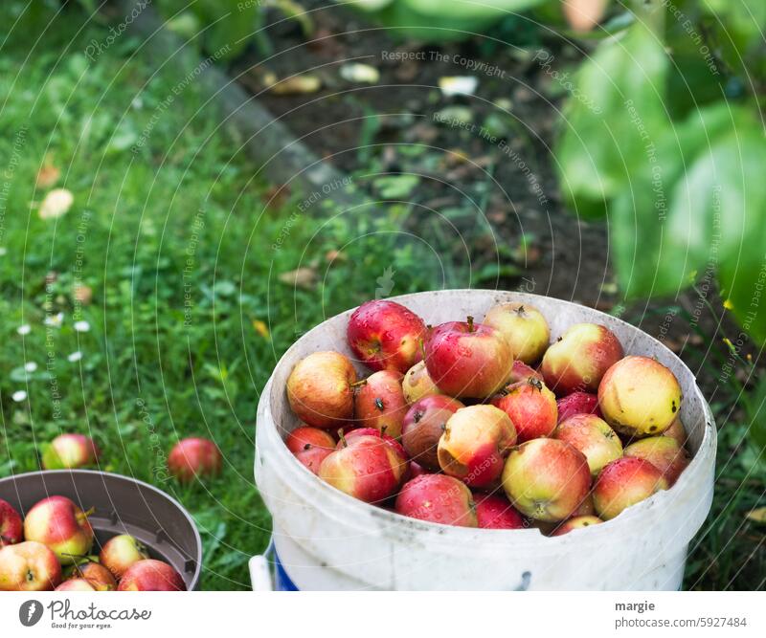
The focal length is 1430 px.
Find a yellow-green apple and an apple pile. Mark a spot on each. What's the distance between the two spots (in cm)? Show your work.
Yellow-green apple: at (546, 479), depth ≈ 102.1 cm
Apple pile: at (487, 421), depth ≈ 104.0 cm
Gap across the image ≈ 5.7 cm
Depth gap = 104.0 - 102.1 = 1.9 cm
Total distance = sqrt(gap across the image^2 + depth gap^2) = sqrt(5.7^2 + 1.9^2) = 6.0 cm
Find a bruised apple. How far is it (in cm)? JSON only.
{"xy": [467, 359], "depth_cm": 107.7}
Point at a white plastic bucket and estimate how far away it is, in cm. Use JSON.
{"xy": [473, 554], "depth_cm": 97.0}
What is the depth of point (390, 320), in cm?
116.2
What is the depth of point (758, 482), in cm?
138.8
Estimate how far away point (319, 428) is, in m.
1.148
